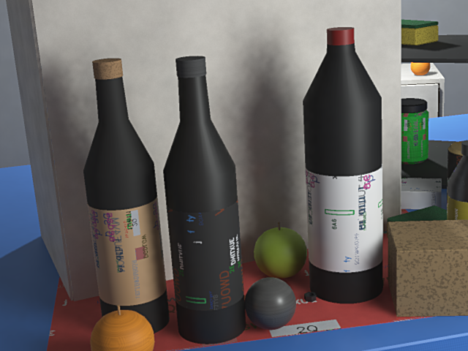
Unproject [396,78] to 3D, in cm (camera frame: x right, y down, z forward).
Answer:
(22.0, -13.1, 103.1)

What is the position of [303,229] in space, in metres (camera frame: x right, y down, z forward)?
(0.094, 0.074, 1.036)

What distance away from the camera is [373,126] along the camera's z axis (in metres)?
0.832

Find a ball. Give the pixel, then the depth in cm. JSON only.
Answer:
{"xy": [270, 303], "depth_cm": 80.7}

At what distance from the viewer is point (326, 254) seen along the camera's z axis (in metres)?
0.874

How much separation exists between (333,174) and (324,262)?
0.360 feet

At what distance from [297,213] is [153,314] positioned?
10.76 inches

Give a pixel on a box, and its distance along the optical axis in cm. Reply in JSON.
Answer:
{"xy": [420, 193], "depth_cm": 115.4}

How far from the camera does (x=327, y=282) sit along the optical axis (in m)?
0.885

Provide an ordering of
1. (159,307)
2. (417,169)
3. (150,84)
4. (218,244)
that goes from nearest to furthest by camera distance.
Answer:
1. (218,244)
2. (159,307)
3. (150,84)
4. (417,169)

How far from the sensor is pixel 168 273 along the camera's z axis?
3.201 feet

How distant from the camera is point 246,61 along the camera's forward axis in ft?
3.091

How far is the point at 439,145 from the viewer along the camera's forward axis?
147.4 centimetres

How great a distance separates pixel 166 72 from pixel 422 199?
1.545ft

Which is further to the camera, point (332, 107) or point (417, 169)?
point (417, 169)

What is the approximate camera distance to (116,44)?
34.50 inches

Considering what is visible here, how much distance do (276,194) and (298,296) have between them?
0.155 metres

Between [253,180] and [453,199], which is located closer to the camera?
[453,199]

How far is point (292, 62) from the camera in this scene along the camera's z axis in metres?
0.966
